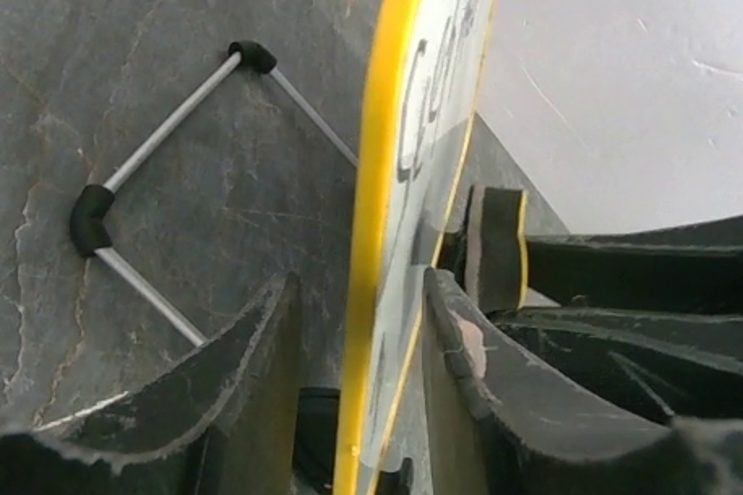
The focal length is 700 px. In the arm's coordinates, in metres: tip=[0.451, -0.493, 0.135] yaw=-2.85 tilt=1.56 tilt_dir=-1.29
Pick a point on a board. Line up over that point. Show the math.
Board: at (388, 223)
Where the gripper would land: (359, 284)
Gap right in the picture: about -0.014 m (measured parallel to the ground, though from here the point appears right of the landing spot)
Gap up in the picture: about -0.003 m
Picture right, in the arm's axes = (cos(yaw), sin(yaw)) = (cos(-2.85), sin(-2.85)) = (-0.958, -0.287)
Picture up, in the arm's axes = (-sin(yaw), cos(yaw)) = (0.287, -0.958)
Move = gap right * picture right + gap up * picture up = -0.014 * (-0.958, -0.287) + (-0.003) * (0.287, -0.958) = (0.013, 0.007) m
Goal = tip + move = (0.451, -0.493) + (0.013, 0.007) = (0.464, -0.486) m
Length of the move = sqrt(0.013^2 + 0.007^2) = 0.015 m
Lined up before moving (within 0.02 m)? 0.015 < 0.02, so yes
